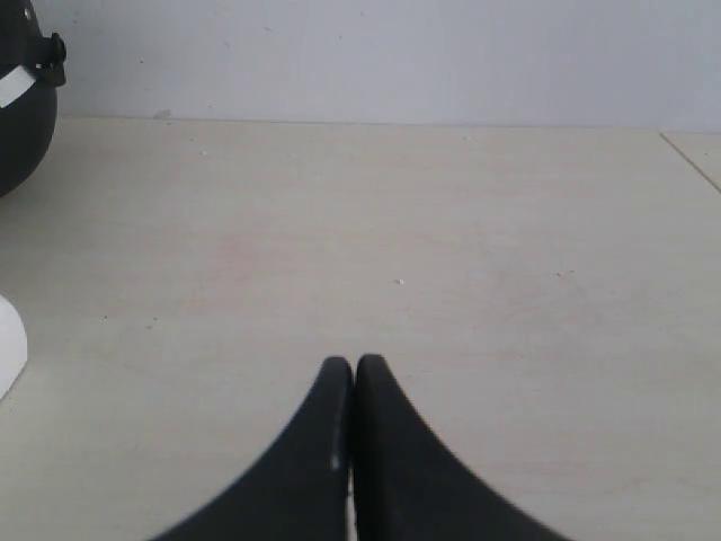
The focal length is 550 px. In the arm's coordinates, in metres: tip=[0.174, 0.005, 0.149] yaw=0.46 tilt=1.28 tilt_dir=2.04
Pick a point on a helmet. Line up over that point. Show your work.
Helmet: pixel (23, 113)
Going straight down, the gripper lands: below the image
Gap right in the image ≈ -0.244 m
Gap up in the image ≈ 0.313 m
Image right, in the arm's axes = (cos(yaw), sin(yaw)) = (cos(0.46), sin(0.46)) = (0.896, 0.444)
Image up, in the arm's axes = (-sin(yaw), cos(yaw)) = (-0.444, 0.896)
Move = gap right * image right + gap up * image up = -0.244 * (0.896, 0.444) + 0.313 * (-0.444, 0.896) = (-0.358, 0.172) m
Goal = tip + move = (0.174, 0.005) + (-0.358, 0.172) = (-0.184, 0.177) m
Distance to move = sqrt((-0.358)^2 + 0.172^2) = 0.397 m
Lined up to begin with (within 0.02 m)? 0.397 >= 0.02, so no
